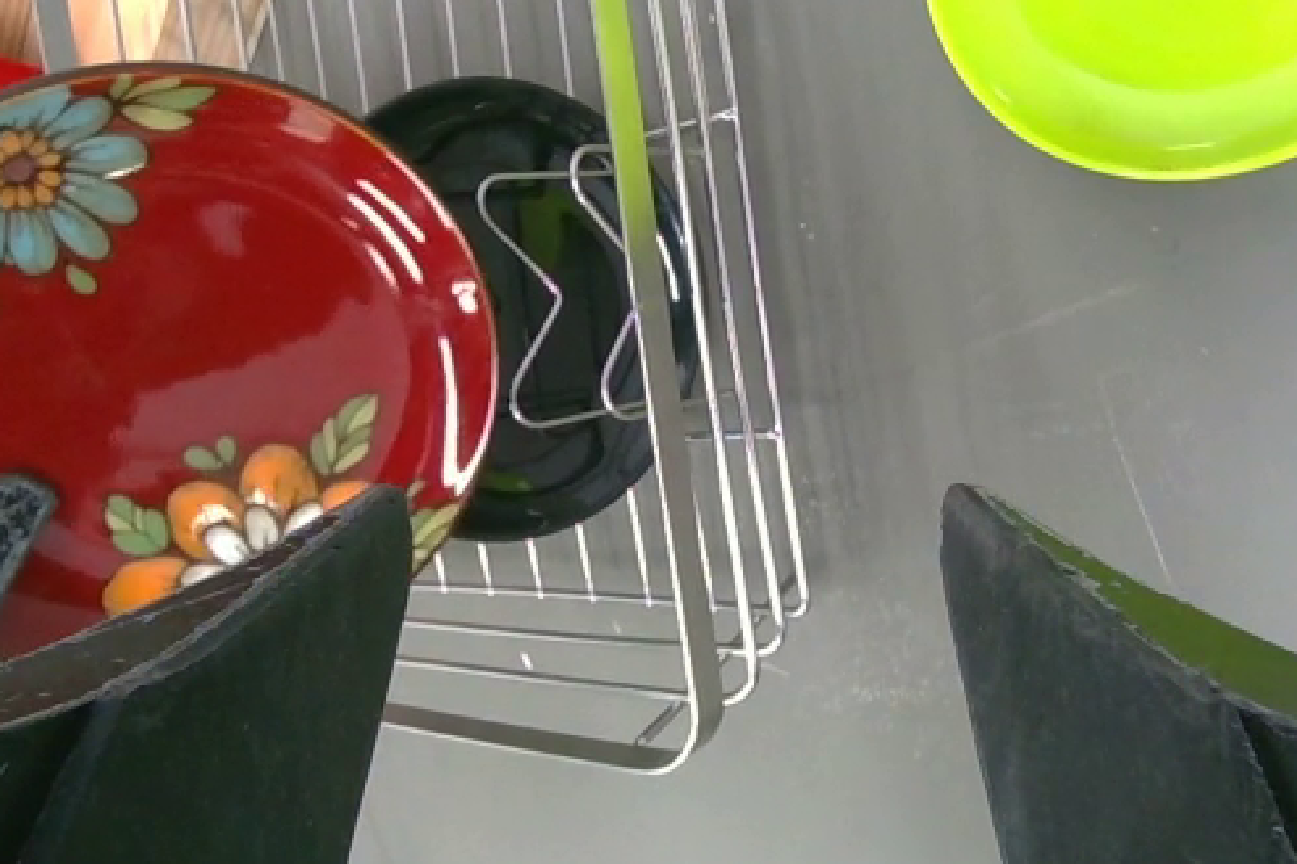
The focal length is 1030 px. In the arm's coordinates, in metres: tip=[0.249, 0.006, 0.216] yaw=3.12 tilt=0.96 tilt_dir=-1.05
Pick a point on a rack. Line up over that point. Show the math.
Rack: pixel (739, 463)
Going straight down, the gripper lands at: (1075, 382)
Gap right in the image ~ -0.124 m
Gap up in the image ~ -0.041 m
Image right, in the arm's axes = (cos(yaw), sin(yaw)) = (cos(3.12), sin(3.12)) = (-1.000, 0.022)
Image up, in the arm's axes = (-sin(yaw), cos(yaw)) = (-0.022, -1.000)
Move = gap right * image right + gap up * image up = -0.124 * (-1.000, 0.022) + (-0.041) * (-0.022, -1.000) = (0.125, 0.038) m
New position = tip + move = (0.249, 0.006) + (0.125, 0.038) = (0.374, 0.044) m
Distance to move = sqrt(0.125**2 + 0.038**2) = 0.131 m
Lined up before moving (within 0.02 m)? 0.131 >= 0.02, so no
